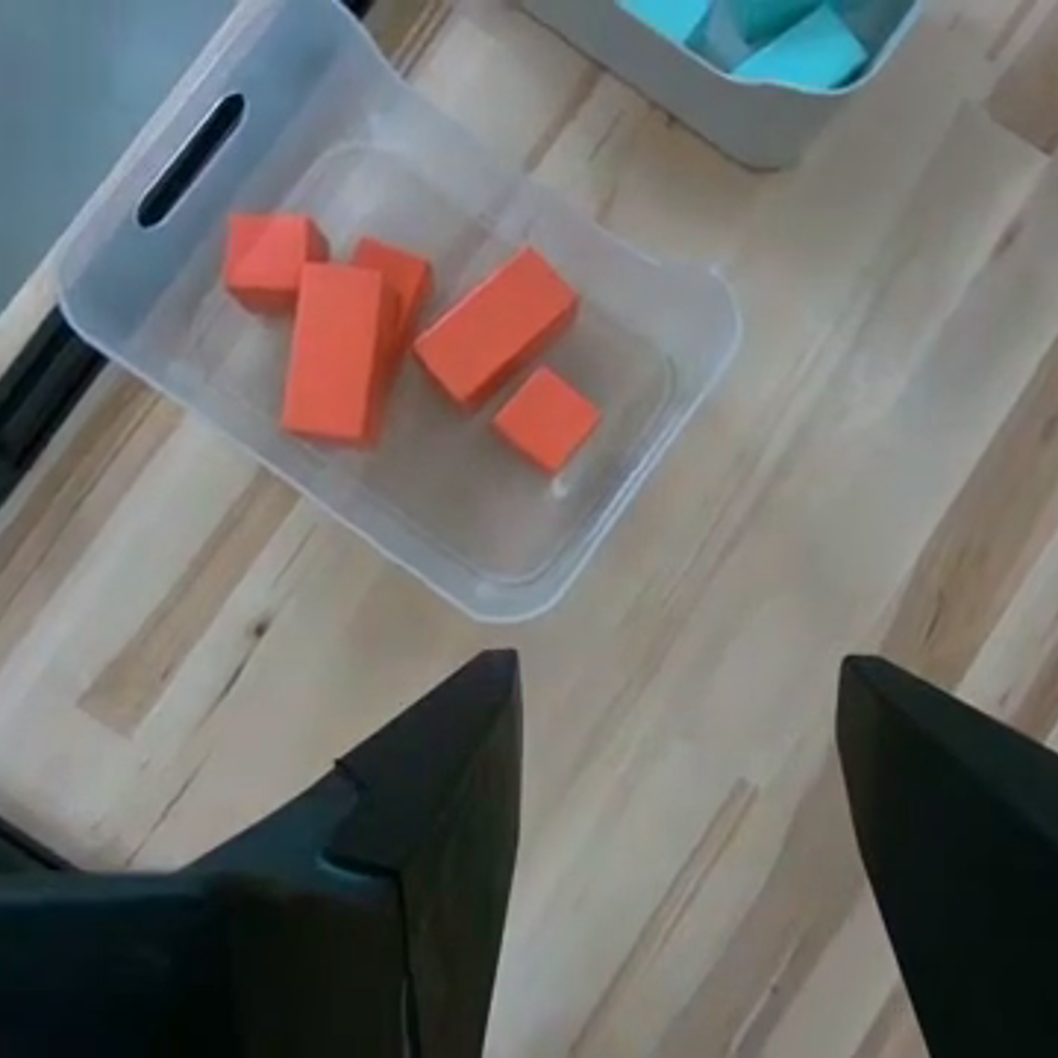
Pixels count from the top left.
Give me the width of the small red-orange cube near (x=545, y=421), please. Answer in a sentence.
A gripper closing on the small red-orange cube near (x=545, y=421) needs an opening of about 1.2 in.
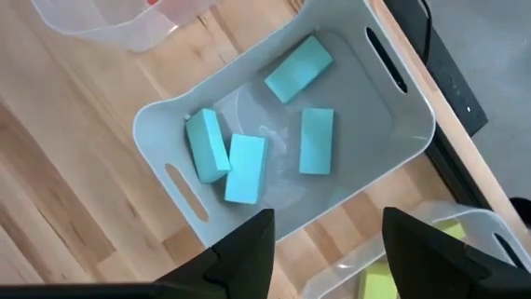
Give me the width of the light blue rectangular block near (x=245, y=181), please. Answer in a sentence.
A gripper closing on the light blue rectangular block near (x=245, y=181) needs an opening of about 1.1 in.
